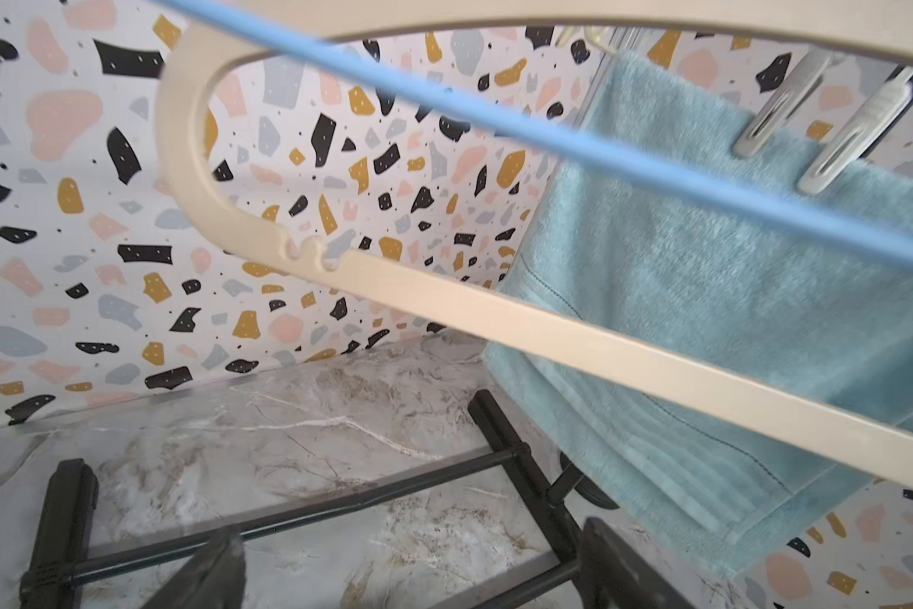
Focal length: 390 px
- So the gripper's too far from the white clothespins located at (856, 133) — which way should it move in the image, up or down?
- Up
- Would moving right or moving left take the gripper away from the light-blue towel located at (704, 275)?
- Left
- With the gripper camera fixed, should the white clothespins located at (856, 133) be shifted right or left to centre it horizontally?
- Left
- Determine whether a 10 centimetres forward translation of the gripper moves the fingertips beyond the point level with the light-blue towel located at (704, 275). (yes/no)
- No
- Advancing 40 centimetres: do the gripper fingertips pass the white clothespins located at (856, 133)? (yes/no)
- Yes
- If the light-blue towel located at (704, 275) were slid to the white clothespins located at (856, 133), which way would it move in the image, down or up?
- Up
